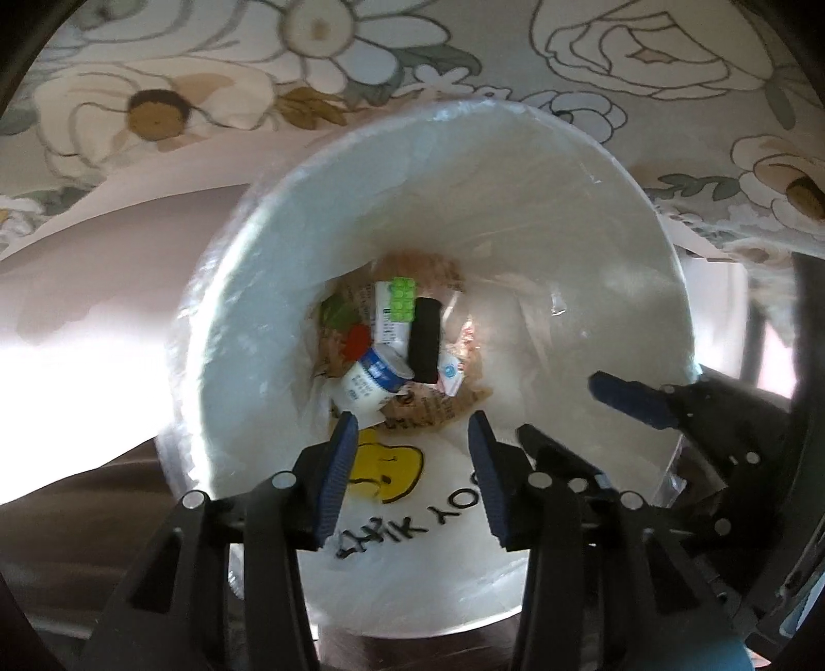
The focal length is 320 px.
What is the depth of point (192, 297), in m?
0.065
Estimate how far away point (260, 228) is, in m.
0.071
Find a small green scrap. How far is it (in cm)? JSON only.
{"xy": [402, 287], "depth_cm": 31.1}
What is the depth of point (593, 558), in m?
0.060
